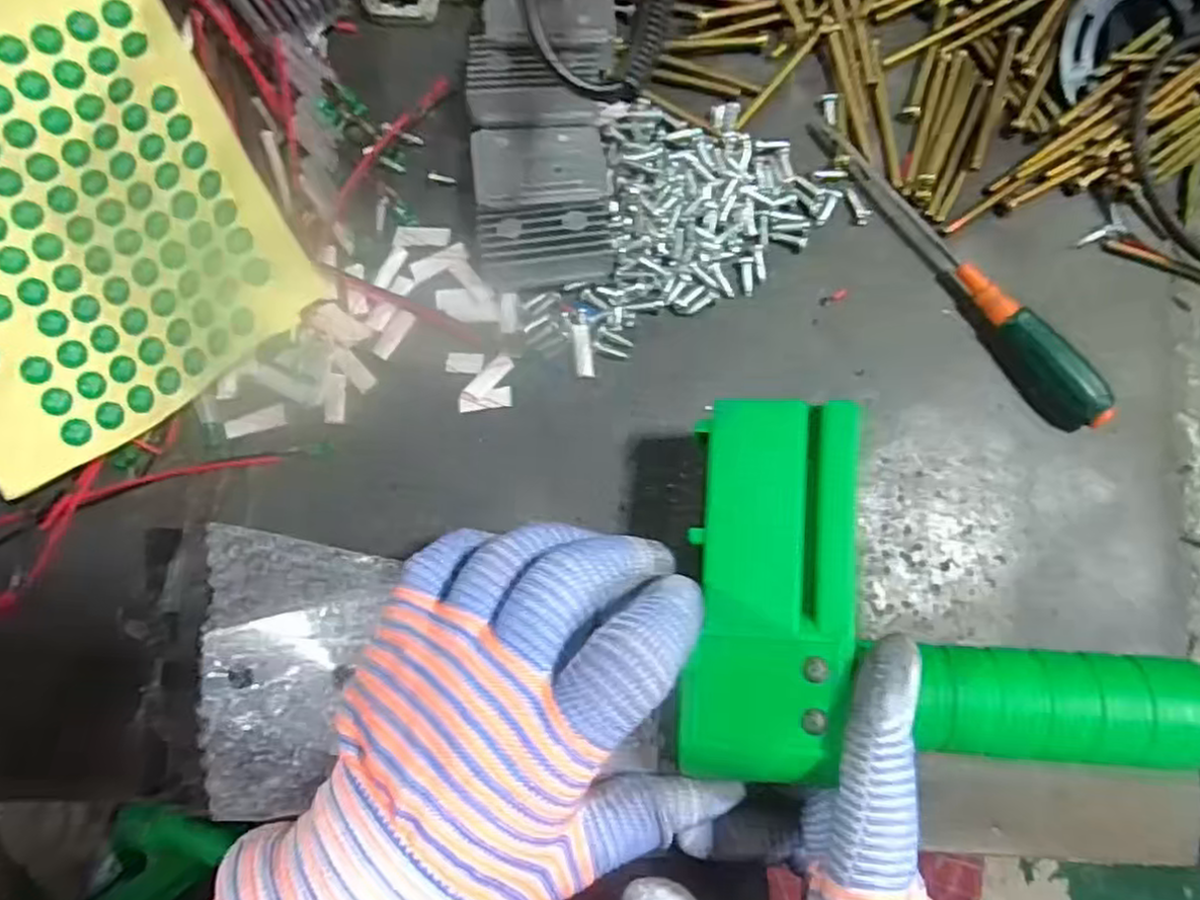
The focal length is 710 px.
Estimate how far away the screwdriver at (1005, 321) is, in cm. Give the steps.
Opposite edges: (854, 153), (1094, 429)
True size parallel to the image plane ~ 13.5 cm
Size in pixels = sqrt((1094 - 854)**2 + (429 - 153)**2) = 366 px
Distance = focal length * true size / size in pixels = 710 * 13.5 / 366 = 26.2 cm
